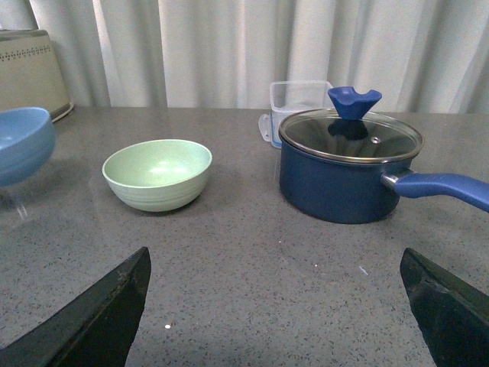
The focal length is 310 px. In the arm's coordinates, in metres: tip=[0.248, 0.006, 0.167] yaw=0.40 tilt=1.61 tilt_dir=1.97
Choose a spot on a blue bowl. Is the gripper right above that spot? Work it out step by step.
Blue bowl: at (27, 137)
Spot straight below the gripper: below the picture
Offset right in the picture ≈ -0.248 m
Offset up in the picture ≈ 0.242 m
Picture right, in the arm's axes = (cos(yaw), sin(yaw)) = (cos(0.40), sin(0.40)) = (0.921, 0.389)
Picture up, in the arm's axes = (-sin(yaw), cos(yaw)) = (-0.389, 0.921)
Move = offset right · picture right + offset up · picture up = -0.248 · (0.921, 0.389) + 0.242 · (-0.389, 0.921) = (-0.323, 0.126) m
Target = tip + move = (0.248, 0.006) + (-0.323, 0.126) = (-0.075, 0.132) m
Length of the move = √((-0.323)² + 0.126²) = 0.347 m
Lined up (within 0.02 m)? 0.347 ≥ 0.02, so no
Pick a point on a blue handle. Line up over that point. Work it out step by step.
Blue handle: at (471, 190)
Spot straight below the gripper: below the picture
Offset right in the picture ≈ 0.179 m
Offset up in the picture ≈ 0.143 m
Picture right, in the arm's axes = (cos(yaw), sin(yaw)) = (cos(0.40), sin(0.40)) = (0.921, 0.389)
Picture up, in the arm's axes = (-sin(yaw), cos(yaw)) = (-0.389, 0.921)
Move = offset right · picture right + offset up · picture up = 0.179 · (0.921, 0.389) + 0.143 · (-0.389, 0.921) = (0.109, 0.201) m
Target = tip + move = (0.248, 0.006) + (0.109, 0.201) = (0.357, 0.207) m
Length of the move = √(0.109² + 0.201²) = 0.229 m
Lined up before moving (within 0.02 m)? 0.229 ≥ 0.02, so no
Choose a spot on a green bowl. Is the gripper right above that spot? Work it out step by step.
Green bowl: at (155, 175)
Spot straight below the gripper: below the picture
Offset right in the picture ≈ -0.140 m
Offset up in the picture ≈ 0.316 m
Picture right, in the arm's axes = (cos(yaw), sin(yaw)) = (cos(0.40), sin(0.40)) = (0.921, 0.389)
Picture up, in the arm's axes = (-sin(yaw), cos(yaw)) = (-0.389, 0.921)
Move = offset right · picture right + offset up · picture up = -0.140 · (0.921, 0.389) + 0.316 · (-0.389, 0.921) = (-0.252, 0.237) m
Target = tip + move = (0.248, 0.006) + (-0.252, 0.237) = (-0.004, 0.243) m
Length of the move = √((-0.252)² + 0.237²) = 0.346 m
Lined up (within 0.02 m)? 0.346 ≥ 0.02, so no
